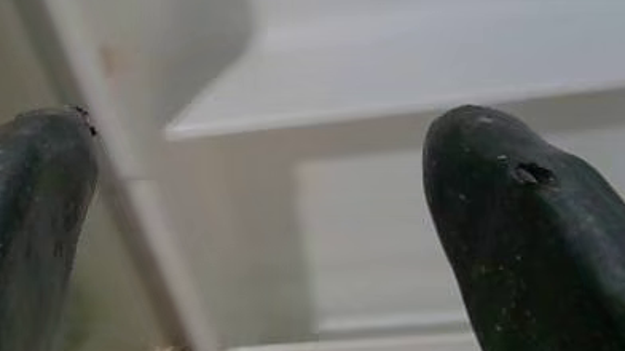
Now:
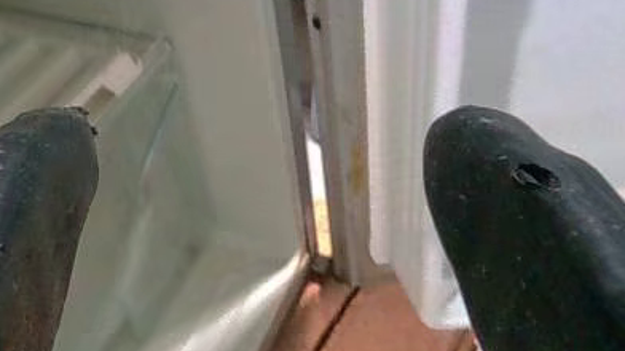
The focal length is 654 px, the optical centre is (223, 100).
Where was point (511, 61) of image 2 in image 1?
[288, 220]
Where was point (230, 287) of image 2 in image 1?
out of view
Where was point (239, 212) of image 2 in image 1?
[107, 311]
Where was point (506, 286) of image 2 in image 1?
on the gripper
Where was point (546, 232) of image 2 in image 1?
on the gripper
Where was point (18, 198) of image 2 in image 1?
on the gripper
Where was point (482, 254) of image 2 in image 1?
on the gripper
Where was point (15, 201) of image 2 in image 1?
on the gripper
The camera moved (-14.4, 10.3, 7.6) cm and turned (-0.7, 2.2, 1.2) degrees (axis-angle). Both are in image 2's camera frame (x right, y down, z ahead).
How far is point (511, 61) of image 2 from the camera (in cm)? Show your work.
In image 1: (288, 220)
Lens distortion: small
Corrected for the turn = (288, 220) rotated by (0.7, -2.2, -1.2) degrees = (265, 210)
Disparity in x = 265 - 511 = -246 px
Pixels from centre = 265 - 223 = 42 px
Depth = (focal length · move right - pixels from centre · move ahead) / disparity = (654 · (-14.4) - 42 · 7.6) / (-246) = (-9417.6 - 319.2) / (-246) = -9736.8 / (-246) = 39.6 cm
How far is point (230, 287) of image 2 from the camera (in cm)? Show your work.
In image 1: out of view, so can't triangulate
Depth ≈ 55.7 cm
